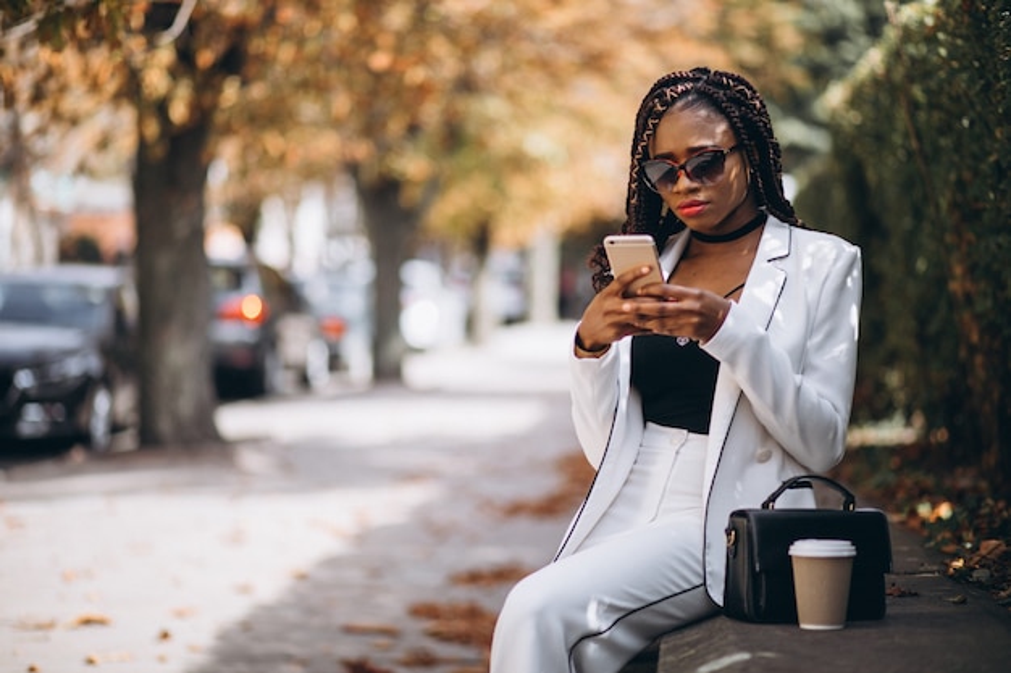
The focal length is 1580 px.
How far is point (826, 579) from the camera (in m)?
3.43
